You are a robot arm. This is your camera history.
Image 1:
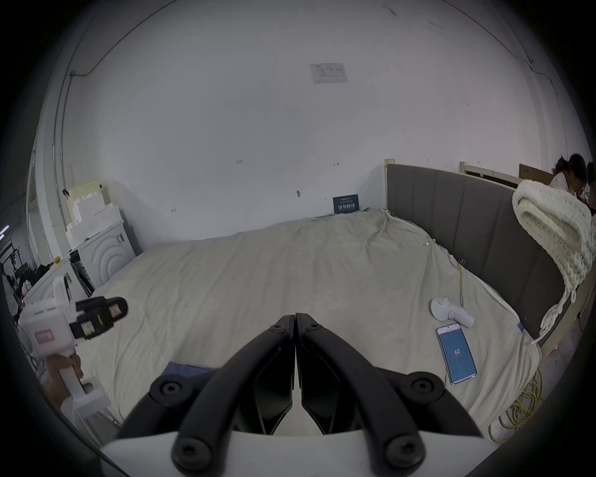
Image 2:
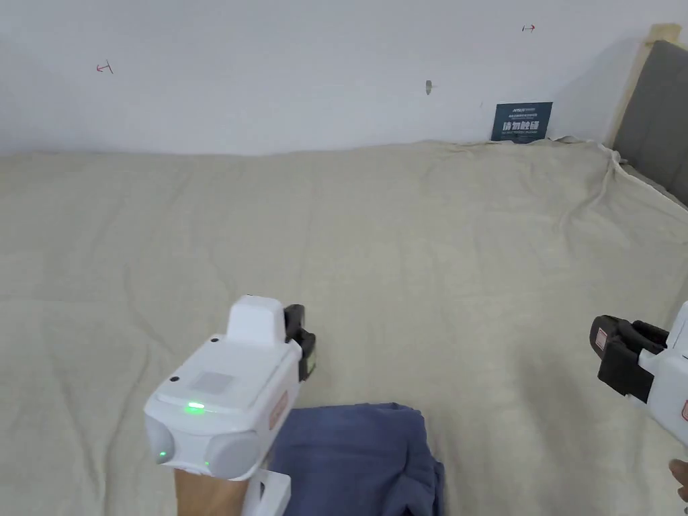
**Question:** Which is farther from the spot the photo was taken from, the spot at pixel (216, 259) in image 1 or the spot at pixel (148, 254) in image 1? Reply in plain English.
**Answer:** Of the spot at pixel (216, 259) in image 1 and the spot at pixel (148, 254) in image 1, the one sitting further away is the spot at pixel (148, 254) in image 1.

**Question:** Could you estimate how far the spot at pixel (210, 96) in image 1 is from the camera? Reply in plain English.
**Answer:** The range from the camera to the spot at pixel (210, 96) in image 1 is 83.5cm.

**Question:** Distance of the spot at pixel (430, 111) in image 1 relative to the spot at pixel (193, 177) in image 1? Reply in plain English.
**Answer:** The actual distance between the spot at pixel (193, 177) in image 1 and the spot at pixel (430, 111) in image 1 is close to 183.6cm.

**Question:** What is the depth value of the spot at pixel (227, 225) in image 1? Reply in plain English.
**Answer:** The spot at pixel (227, 225) in image 1 sits 122.3cm from the camera.

